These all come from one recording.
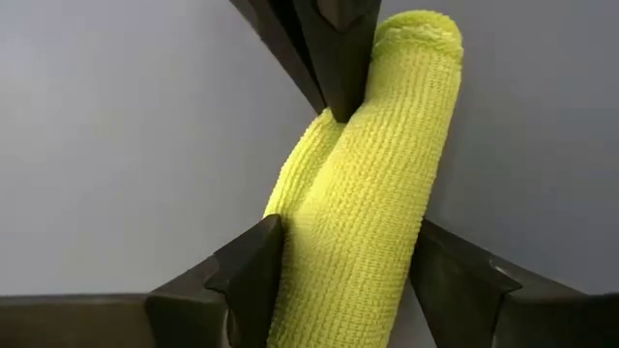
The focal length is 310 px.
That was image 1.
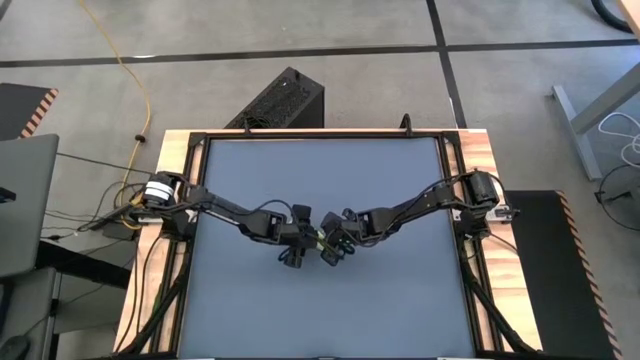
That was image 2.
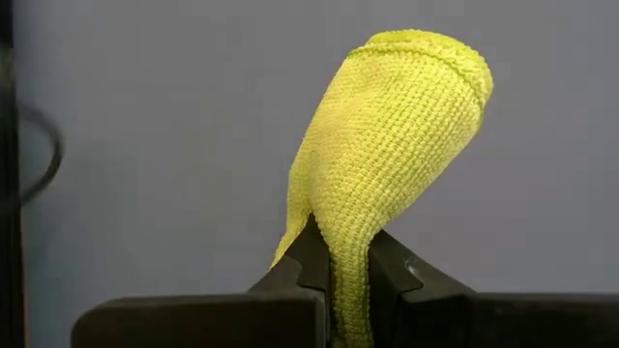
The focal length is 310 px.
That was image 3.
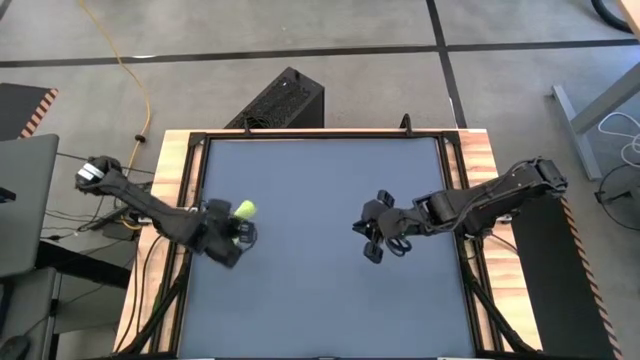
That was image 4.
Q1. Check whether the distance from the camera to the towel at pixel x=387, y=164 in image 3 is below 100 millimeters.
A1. yep

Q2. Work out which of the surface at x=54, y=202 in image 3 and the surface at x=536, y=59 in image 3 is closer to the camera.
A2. the surface at x=54, y=202 in image 3

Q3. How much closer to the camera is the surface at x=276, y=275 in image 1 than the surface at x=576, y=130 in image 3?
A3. 171 millimeters

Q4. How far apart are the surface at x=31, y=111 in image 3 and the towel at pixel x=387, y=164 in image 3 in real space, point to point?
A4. ~216 millimeters

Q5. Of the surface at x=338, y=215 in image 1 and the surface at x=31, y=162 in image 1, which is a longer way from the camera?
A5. the surface at x=31, y=162 in image 1

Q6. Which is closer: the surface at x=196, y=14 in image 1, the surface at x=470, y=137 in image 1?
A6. the surface at x=470, y=137 in image 1

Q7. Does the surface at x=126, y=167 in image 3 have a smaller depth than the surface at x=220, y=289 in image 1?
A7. nope

